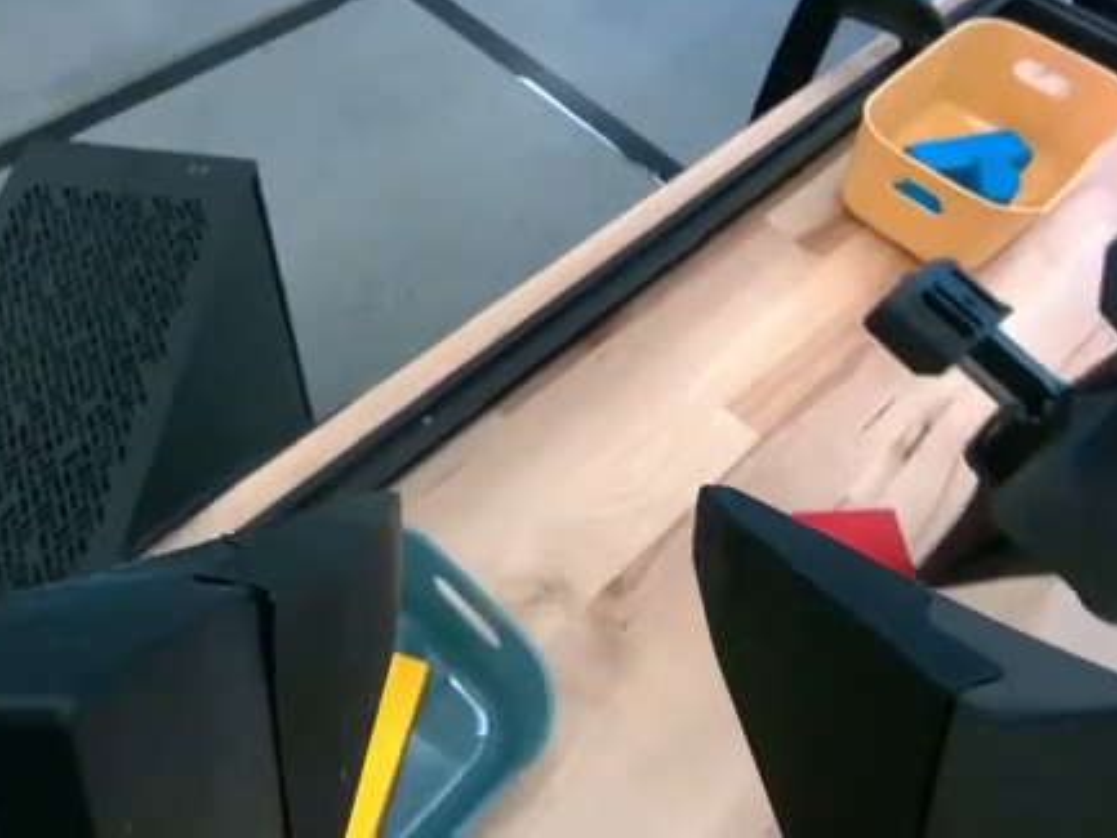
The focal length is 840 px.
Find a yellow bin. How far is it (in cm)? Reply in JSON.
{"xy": [997, 78], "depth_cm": 50.2}
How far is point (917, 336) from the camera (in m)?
0.289
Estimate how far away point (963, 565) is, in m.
0.315
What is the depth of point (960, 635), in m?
0.066
